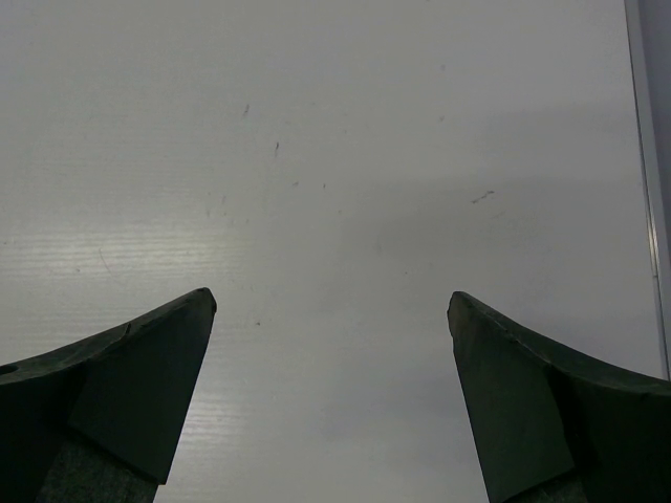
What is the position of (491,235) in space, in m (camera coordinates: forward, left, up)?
(0.288, -0.103, 0.010)

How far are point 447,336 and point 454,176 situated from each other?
0.367 feet

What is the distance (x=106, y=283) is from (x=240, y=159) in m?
0.124

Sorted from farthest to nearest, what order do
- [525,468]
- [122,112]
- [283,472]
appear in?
[122,112], [283,472], [525,468]

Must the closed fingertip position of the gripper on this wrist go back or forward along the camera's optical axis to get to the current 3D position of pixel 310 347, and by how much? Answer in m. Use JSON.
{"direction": "forward", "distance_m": 0.126}

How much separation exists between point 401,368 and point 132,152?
0.238 m

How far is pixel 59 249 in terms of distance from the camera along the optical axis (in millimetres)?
278

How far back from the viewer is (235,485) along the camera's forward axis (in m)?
0.264

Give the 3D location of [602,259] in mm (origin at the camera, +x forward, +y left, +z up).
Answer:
(288, -182, -7)

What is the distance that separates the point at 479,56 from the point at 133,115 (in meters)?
0.255

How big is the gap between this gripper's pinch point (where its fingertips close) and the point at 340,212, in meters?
0.144

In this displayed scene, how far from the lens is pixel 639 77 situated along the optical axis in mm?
307

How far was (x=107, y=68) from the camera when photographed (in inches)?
11.54

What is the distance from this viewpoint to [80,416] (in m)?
0.077

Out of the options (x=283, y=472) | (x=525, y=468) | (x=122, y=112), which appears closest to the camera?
(x=525, y=468)

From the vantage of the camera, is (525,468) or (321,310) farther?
(321,310)

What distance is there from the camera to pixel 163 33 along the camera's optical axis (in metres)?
0.297

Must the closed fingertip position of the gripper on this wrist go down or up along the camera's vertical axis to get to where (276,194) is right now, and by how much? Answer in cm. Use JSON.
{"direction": "up", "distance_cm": 5.7}

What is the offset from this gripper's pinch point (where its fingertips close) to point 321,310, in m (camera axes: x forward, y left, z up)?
(0.129, 0.010, -0.023)

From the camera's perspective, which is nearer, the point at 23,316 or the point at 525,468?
the point at 525,468

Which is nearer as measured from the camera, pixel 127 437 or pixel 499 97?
pixel 127 437

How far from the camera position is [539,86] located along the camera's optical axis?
11.84 inches

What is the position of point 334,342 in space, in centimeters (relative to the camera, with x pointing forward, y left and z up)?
(27.6, 0.6, -6.2)

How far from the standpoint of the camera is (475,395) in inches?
4.69

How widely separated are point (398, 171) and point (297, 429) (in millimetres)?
188

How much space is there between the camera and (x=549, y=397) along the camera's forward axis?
76 mm
